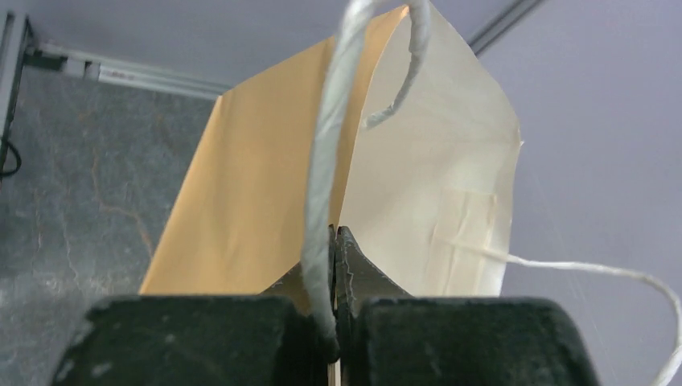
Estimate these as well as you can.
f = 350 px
Please determine whether point (621, 109) is closer to the camera than point (223, 188).
nope
What's the distance between point (223, 188) and point (73, 174) (cm)?
33 cm
which is deeper point (162, 151) or point (73, 174)
point (162, 151)
depth check: point (590, 121) vs point (522, 49), which is farther
point (522, 49)
How much distance separates the camera from point (100, 113) (cm)?
50 cm
How much distance lies between point (100, 113) and point (522, 49), point to point (cm)?
72 cm
Report the point-to-point distance between point (621, 109) and point (590, 121). Report lengths in cm.
4 cm
